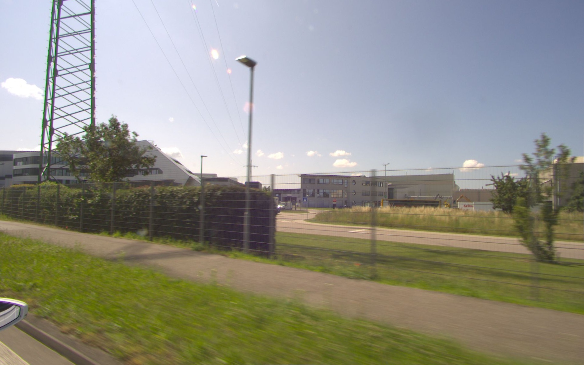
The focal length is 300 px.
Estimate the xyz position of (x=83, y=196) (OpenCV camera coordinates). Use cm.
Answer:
(-891, 35, 1275)

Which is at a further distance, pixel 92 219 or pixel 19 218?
pixel 19 218

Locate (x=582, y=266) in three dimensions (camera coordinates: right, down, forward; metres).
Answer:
(10.21, 2.65, 10.49)

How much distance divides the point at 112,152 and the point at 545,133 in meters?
19.6

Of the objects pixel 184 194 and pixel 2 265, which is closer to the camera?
pixel 2 265

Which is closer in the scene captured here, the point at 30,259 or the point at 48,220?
the point at 30,259

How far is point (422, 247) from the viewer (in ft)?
48.4

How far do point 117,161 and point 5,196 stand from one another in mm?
11158

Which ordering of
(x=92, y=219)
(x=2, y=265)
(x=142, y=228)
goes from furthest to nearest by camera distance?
(x=92, y=219), (x=142, y=228), (x=2, y=265)

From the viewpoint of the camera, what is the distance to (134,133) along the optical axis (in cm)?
1623

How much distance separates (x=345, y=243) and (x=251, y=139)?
363 inches

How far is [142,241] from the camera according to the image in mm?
9349

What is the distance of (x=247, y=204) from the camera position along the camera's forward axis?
9593mm

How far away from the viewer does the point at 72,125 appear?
28653 mm

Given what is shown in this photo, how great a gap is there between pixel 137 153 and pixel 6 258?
11.0 metres

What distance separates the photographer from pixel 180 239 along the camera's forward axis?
10035mm

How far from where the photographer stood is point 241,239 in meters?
9.49

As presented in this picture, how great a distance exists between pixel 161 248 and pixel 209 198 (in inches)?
77.5

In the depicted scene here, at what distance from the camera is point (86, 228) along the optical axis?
13739mm

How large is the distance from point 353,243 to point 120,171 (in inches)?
502

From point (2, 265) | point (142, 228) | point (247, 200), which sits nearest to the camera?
point (2, 265)

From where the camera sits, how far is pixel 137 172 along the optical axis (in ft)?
52.6

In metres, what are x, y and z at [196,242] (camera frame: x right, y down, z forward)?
(-2.71, 1.47, 8.41)
